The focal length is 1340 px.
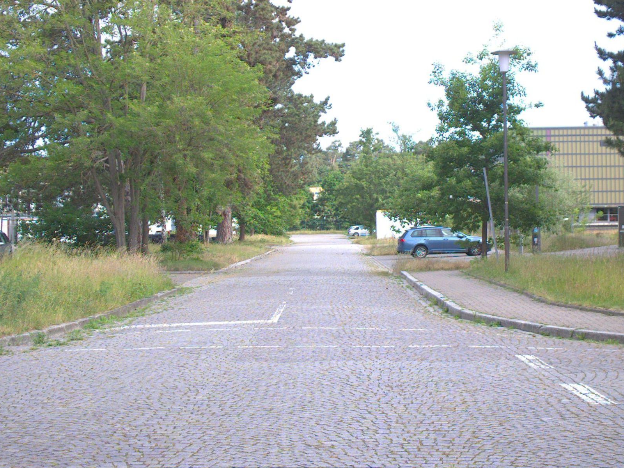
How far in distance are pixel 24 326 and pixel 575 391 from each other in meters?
8.85

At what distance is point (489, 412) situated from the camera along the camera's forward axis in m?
10.5

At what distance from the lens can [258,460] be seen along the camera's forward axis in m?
8.35

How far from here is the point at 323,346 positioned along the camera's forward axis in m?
16.3

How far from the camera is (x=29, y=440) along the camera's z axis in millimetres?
9212

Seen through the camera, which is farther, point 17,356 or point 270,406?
point 17,356

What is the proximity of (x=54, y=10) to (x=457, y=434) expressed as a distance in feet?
133

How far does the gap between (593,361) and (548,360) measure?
486 mm

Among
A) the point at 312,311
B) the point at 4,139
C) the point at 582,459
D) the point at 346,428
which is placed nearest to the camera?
the point at 582,459

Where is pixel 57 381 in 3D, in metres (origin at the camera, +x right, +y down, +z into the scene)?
(-2.46, 1.42, 12.88)

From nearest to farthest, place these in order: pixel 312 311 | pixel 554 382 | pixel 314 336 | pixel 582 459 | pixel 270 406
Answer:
pixel 582 459 → pixel 270 406 → pixel 554 382 → pixel 314 336 → pixel 312 311

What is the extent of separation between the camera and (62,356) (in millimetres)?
15546

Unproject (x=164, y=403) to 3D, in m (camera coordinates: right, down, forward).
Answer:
(-1.23, 1.40, 11.12)

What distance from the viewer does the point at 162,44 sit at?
49.4 meters

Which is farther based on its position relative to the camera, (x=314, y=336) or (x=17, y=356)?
(x=314, y=336)

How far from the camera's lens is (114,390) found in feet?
39.6

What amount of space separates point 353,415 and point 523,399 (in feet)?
5.42

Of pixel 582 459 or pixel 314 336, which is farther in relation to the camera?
pixel 314 336

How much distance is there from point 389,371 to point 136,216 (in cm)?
3604

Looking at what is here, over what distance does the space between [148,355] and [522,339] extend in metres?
5.32

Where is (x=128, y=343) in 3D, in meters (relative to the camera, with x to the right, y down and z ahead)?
(-2.37, 1.41, 17.22)

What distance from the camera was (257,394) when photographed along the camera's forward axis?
11734 millimetres

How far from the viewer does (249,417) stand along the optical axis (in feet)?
34.0
